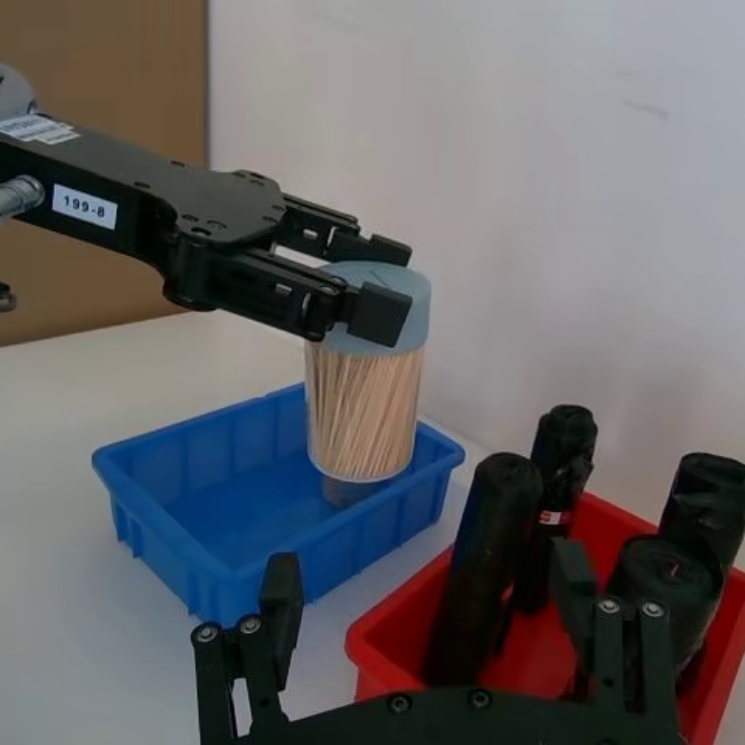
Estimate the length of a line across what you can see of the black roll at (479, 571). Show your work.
True span ~ 3.6 cm
Edge pixels: (450, 563), (513, 581)
Span in the image = sqrt((513 - 450)**2 + (581 - 563)**2) = 66 px
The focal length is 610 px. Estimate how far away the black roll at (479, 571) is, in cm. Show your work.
Distance = focal length * true span / span in the image = 610 * 3.6 / 66 = 33.3 cm
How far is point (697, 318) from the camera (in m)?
0.49
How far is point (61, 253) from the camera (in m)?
0.73
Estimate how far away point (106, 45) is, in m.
0.68
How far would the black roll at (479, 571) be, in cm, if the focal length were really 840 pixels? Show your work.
Distance = focal length * true span / span in the image = 840 * 3.6 / 66 = 45.8 cm
